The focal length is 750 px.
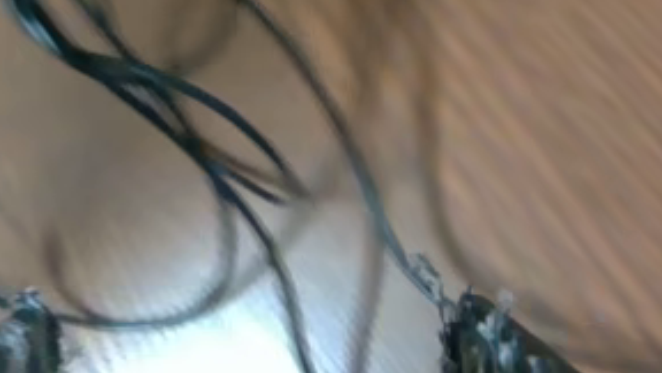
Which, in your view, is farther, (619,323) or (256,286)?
(256,286)

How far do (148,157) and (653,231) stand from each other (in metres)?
0.238

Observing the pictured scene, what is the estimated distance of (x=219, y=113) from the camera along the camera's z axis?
382 mm

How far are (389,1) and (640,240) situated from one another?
0.153 m

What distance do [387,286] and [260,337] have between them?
2.56 inches

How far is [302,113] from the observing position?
370mm

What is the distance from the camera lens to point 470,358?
0.301ft

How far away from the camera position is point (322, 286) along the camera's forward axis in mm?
355

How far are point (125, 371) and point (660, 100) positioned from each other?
0.277m

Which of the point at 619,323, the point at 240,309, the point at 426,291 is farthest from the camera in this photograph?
the point at 240,309

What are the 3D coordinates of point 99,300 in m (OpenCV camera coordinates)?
(-0.121, 0.060, 0.387)

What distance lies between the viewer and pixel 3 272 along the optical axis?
1.332 ft

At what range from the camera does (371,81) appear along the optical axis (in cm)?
36.3

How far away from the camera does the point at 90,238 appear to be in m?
0.393

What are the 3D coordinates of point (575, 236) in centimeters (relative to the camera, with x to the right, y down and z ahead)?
(10.0, 1.9, 32.9)

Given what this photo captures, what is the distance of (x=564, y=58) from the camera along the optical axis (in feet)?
1.117

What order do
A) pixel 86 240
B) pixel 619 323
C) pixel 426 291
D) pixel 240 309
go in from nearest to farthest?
1. pixel 619 323
2. pixel 426 291
3. pixel 240 309
4. pixel 86 240

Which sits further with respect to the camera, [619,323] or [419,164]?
[419,164]

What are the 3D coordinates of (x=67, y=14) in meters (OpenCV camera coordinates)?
(-0.156, -0.101, 0.421)

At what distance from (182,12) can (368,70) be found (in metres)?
0.112

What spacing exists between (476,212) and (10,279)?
25.3 centimetres

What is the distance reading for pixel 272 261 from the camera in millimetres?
363

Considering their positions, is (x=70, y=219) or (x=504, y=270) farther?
(x=70, y=219)
